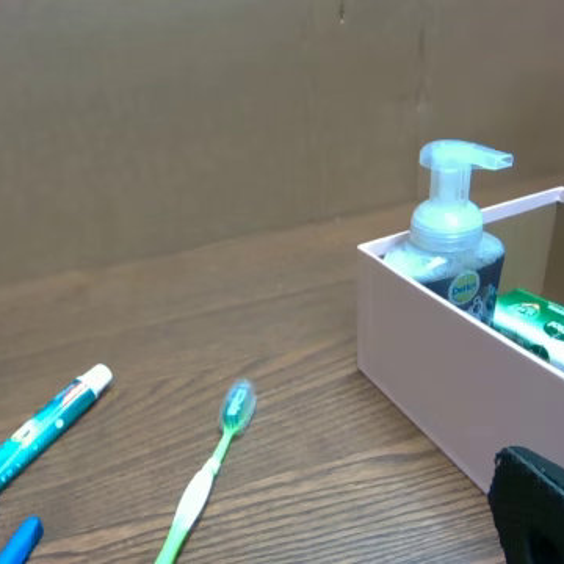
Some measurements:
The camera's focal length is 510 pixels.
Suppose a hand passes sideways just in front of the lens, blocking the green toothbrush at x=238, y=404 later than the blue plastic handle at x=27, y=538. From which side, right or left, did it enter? Left.
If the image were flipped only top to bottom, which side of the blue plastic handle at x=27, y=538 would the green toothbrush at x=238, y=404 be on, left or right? Right.
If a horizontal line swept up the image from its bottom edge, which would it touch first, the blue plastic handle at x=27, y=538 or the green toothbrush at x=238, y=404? The blue plastic handle.
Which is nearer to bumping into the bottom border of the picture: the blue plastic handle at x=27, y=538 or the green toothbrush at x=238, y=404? The blue plastic handle.
